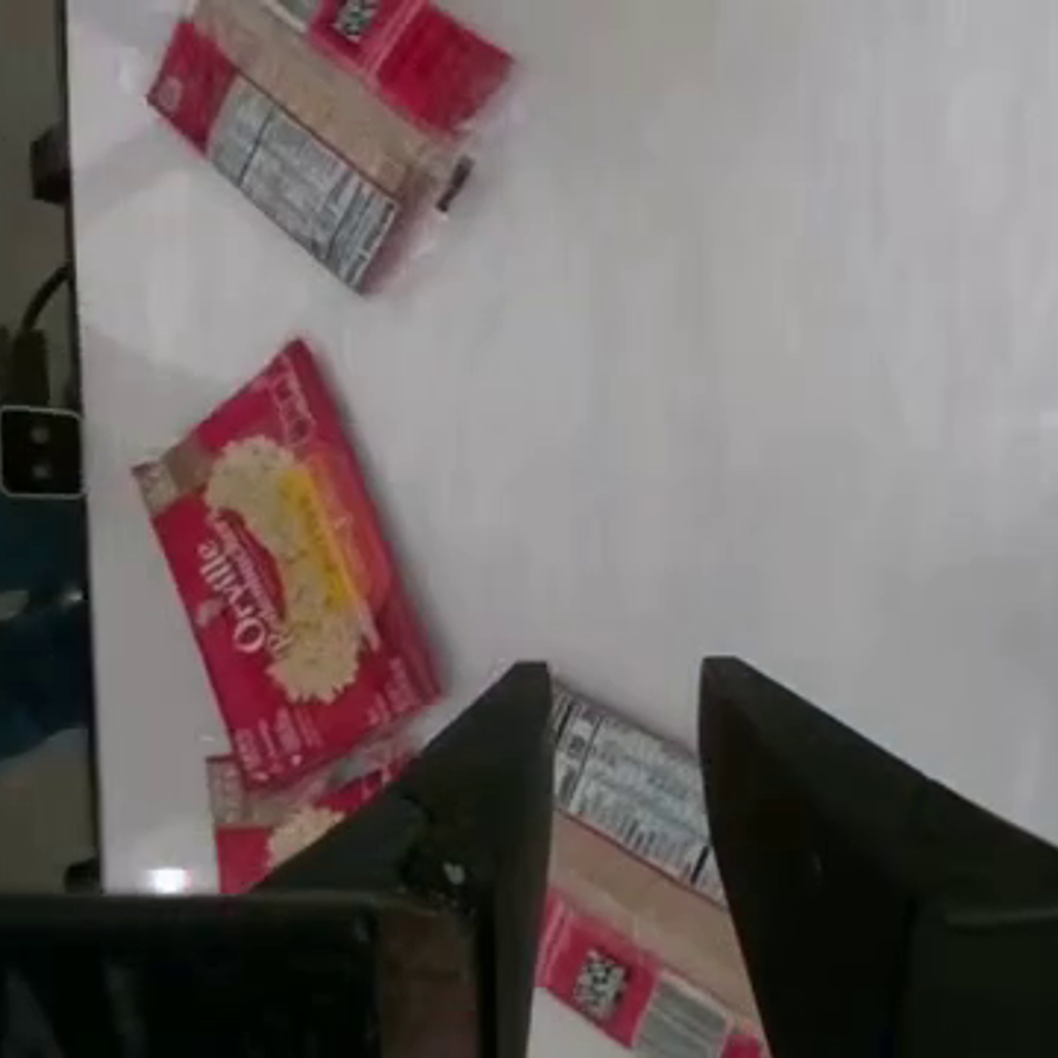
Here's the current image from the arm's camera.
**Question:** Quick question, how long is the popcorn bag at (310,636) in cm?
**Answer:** 15.4 cm

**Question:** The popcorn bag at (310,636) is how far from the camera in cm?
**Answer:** 38.1 cm

